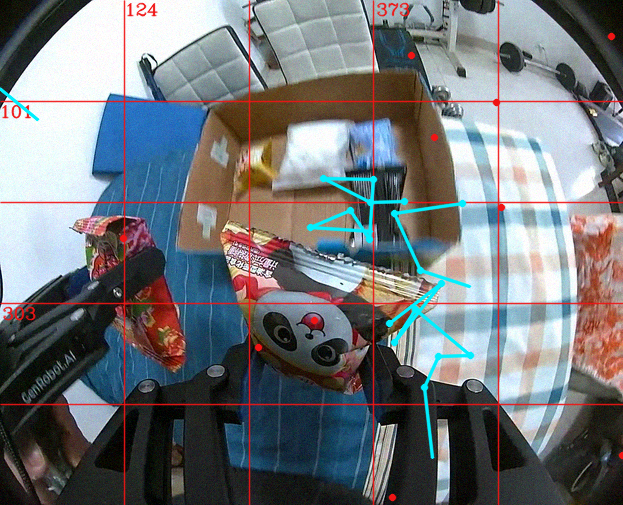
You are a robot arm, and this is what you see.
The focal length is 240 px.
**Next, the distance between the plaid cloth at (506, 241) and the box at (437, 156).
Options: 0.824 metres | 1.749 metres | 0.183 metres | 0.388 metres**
0.183 metres

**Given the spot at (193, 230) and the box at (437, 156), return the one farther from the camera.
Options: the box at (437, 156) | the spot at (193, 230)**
the spot at (193, 230)

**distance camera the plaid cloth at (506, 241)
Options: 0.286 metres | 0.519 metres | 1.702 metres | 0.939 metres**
0.286 metres

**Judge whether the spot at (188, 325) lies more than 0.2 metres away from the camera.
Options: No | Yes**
Yes

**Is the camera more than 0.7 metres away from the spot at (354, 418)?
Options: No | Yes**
No

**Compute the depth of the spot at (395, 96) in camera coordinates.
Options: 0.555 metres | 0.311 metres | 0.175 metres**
0.311 metres

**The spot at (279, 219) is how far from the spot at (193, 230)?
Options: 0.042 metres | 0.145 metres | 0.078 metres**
0.145 metres

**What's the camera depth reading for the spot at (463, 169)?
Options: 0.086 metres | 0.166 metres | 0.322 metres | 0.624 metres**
0.322 metres

